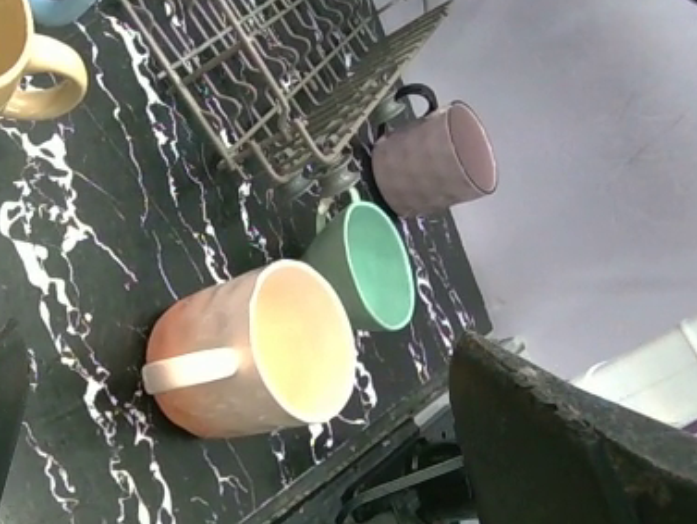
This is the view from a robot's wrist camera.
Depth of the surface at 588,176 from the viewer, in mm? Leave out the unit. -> 767
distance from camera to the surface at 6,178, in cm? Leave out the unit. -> 36
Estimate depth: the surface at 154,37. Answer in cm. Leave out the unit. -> 49
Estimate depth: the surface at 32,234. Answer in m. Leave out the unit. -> 0.36
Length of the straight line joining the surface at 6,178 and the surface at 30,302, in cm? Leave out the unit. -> 7
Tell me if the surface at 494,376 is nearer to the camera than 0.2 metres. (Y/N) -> Y
